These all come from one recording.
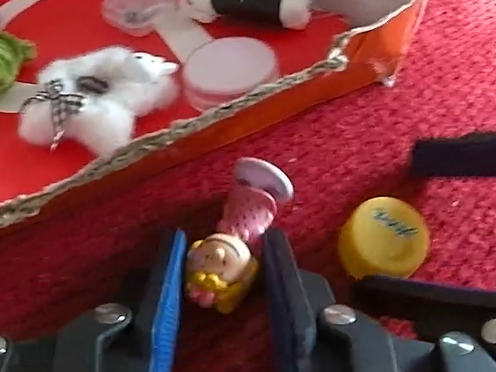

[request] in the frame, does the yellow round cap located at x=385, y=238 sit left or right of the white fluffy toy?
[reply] right
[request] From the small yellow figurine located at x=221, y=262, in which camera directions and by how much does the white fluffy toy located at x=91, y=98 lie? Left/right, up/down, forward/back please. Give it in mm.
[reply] left 48mm; up 50mm; forward 32mm
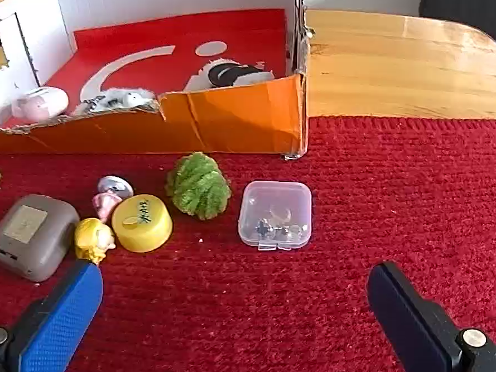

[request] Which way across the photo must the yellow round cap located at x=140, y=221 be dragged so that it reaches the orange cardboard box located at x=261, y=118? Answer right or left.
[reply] right
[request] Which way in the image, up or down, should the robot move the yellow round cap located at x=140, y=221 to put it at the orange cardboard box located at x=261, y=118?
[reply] up
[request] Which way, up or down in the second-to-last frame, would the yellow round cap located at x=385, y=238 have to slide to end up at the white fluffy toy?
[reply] up
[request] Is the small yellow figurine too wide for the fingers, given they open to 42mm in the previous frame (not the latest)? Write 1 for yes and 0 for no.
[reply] 0
